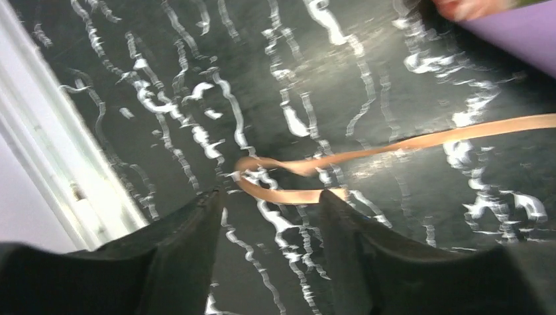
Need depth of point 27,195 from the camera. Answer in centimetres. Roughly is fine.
27
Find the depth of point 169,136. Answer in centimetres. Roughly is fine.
23
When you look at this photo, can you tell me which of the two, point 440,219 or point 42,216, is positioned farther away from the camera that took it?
point 42,216
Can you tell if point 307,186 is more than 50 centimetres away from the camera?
No
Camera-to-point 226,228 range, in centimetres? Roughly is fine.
24
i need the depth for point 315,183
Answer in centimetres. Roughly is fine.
23
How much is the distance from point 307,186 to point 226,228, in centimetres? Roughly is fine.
8
